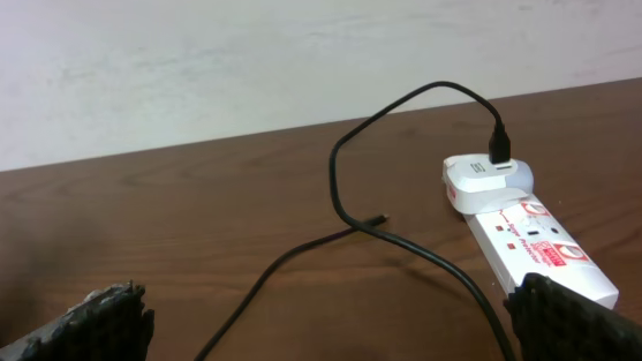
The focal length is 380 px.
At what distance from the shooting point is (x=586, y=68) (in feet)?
1.86

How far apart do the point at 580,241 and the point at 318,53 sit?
410 mm

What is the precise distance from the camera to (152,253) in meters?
0.40

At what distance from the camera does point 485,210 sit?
0.32m

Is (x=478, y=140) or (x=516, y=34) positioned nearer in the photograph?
(x=478, y=140)

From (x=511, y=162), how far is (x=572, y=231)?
82 mm

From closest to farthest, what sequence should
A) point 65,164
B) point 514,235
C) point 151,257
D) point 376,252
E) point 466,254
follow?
point 514,235, point 466,254, point 376,252, point 151,257, point 65,164

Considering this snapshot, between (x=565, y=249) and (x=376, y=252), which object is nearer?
(x=565, y=249)

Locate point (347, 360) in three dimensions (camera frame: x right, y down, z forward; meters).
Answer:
(0.018, 0.125, 0.261)

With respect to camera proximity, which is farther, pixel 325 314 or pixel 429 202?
pixel 429 202

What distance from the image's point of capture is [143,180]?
0.55 metres

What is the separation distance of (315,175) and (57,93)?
0.45m

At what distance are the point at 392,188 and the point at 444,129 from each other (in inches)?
6.34

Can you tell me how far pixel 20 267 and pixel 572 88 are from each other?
2.582ft

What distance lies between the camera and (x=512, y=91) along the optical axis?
23.16 inches

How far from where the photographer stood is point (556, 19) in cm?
53.3

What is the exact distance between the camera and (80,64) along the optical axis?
1.871ft

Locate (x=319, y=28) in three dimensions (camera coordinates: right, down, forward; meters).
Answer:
(-0.002, -0.221, 0.541)

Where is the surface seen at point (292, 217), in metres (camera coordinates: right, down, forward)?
(-0.032, 0.040, 0.413)

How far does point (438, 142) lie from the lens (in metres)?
0.50

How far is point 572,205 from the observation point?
0.36 meters

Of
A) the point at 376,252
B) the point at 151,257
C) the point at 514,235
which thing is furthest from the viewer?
the point at 151,257

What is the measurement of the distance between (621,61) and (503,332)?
1.748ft
